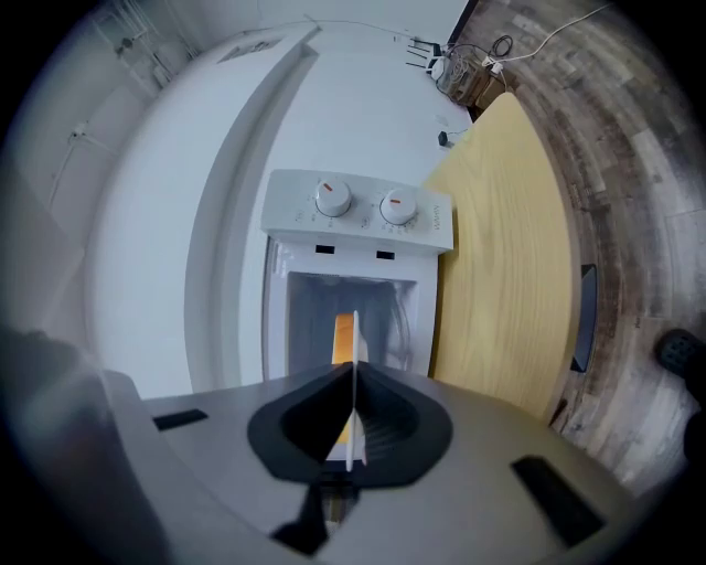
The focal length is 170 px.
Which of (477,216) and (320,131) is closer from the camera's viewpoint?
(477,216)

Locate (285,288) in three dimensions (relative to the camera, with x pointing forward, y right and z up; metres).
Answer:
(0.202, -0.087, -0.010)

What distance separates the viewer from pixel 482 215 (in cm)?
16.5

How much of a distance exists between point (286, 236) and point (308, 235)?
2.8 cm

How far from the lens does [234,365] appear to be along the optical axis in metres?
0.634

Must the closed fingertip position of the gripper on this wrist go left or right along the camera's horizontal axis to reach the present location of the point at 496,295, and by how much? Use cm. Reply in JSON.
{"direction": "right", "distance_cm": 15.9}

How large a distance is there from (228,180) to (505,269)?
102.3cm

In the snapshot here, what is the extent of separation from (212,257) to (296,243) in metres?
0.712

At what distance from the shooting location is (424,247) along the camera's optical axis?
204 millimetres

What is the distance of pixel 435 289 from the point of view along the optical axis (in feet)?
0.753

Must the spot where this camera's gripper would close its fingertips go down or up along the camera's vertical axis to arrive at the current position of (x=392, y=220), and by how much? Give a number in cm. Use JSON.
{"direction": "up", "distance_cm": 12.3}

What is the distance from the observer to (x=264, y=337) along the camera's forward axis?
0.196 m

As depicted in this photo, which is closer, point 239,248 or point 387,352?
point 387,352

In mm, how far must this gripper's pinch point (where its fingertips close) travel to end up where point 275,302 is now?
135

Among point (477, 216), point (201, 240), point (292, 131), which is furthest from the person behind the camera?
point (292, 131)

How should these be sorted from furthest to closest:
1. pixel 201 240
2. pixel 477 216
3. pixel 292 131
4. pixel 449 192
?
pixel 292 131 > pixel 201 240 > pixel 449 192 > pixel 477 216

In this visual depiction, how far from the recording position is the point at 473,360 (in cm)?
16.4

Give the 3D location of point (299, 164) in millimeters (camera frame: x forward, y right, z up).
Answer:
(689, -263, 559)

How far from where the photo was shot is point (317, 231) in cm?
17.8

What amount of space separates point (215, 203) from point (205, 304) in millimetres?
453

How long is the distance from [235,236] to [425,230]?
793 millimetres

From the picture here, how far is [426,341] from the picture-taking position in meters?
0.225

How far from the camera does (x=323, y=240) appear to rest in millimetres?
196

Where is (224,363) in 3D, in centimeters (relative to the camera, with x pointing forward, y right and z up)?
(62.9, -61.6, -39.3)

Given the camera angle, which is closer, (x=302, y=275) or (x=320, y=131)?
(x=302, y=275)

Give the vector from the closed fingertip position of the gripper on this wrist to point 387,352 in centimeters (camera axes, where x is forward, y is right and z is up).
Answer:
(16.2, 6.4, -6.9)

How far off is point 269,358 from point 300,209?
19.1 centimetres
